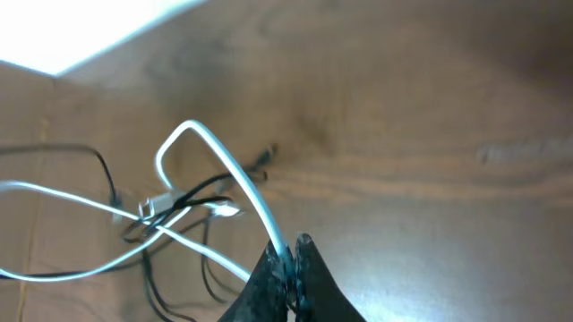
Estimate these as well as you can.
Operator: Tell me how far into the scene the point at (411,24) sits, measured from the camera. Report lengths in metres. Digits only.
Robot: 0.31
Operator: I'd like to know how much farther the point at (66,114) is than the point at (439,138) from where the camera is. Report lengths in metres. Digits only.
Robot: 0.51
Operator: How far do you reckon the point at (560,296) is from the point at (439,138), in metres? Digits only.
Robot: 0.15
